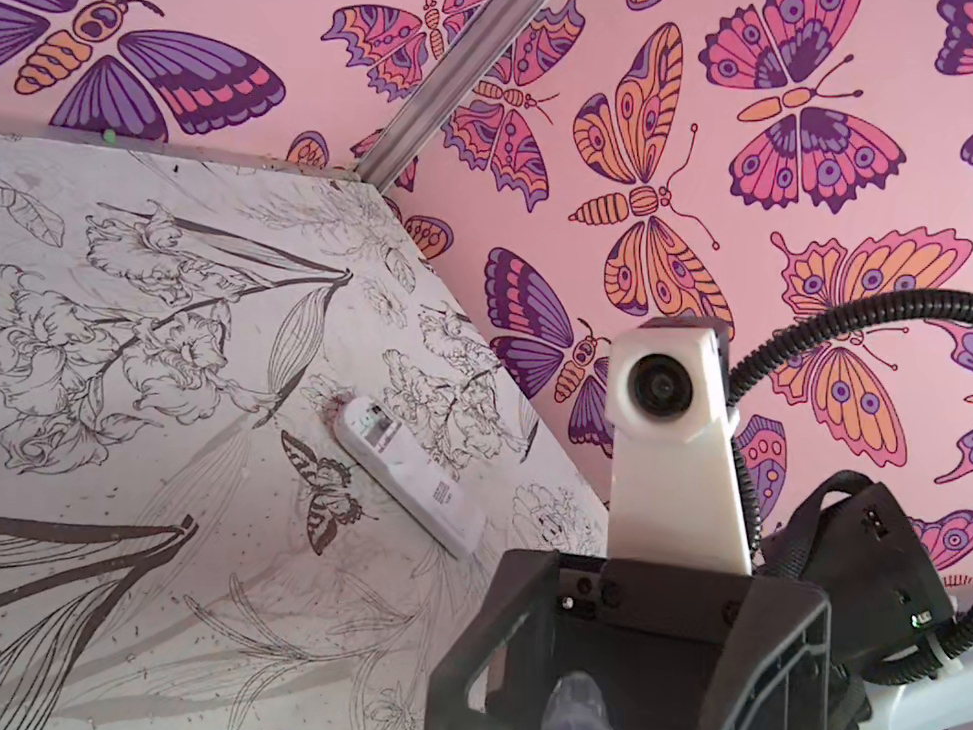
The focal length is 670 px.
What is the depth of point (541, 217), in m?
0.827
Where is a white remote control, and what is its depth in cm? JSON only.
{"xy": [371, 434], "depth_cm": 52.4}
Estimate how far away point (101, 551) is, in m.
0.341
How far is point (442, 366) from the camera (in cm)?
70.1
